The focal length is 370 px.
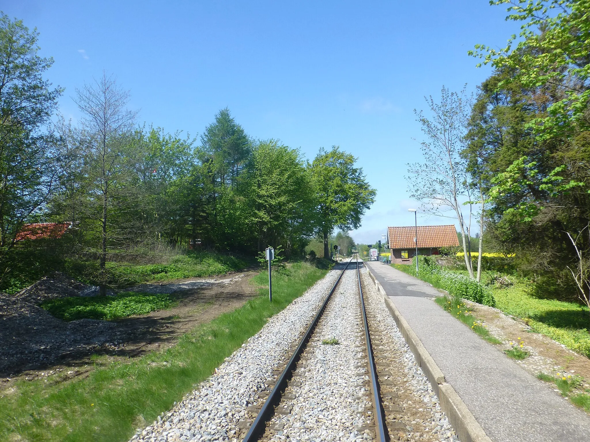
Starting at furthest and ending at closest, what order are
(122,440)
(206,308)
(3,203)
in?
(206,308) → (3,203) → (122,440)

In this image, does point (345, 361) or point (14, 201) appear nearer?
point (345, 361)

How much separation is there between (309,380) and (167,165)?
1110 inches

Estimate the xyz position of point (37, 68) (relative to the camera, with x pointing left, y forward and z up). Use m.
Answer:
(8.16, 11.84, 4.81)

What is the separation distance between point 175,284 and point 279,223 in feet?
53.5

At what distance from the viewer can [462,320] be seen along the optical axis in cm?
1082

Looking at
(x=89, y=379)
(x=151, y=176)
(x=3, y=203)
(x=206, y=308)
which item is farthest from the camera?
(x=151, y=176)

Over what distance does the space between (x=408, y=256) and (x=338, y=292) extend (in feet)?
111

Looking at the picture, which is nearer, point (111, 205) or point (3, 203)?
point (3, 203)

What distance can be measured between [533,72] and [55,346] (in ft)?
45.3

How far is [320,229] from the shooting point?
155 feet

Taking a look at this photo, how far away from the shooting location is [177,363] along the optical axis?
303 inches

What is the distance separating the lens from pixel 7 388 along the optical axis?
22.3 feet

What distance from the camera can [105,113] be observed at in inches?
588

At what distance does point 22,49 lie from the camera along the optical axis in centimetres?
1159

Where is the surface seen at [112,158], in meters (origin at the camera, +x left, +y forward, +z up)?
(7.19, 14.77, 2.45)

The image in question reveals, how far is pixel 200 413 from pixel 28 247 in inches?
373

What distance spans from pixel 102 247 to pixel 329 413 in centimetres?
1236

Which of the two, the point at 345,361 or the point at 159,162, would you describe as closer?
the point at 345,361

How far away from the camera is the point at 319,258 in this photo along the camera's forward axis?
53.9 meters

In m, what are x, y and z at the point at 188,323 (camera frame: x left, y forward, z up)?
(3.47, 12.17, -3.32)

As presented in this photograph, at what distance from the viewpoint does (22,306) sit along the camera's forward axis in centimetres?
1211

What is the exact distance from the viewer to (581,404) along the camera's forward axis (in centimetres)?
504
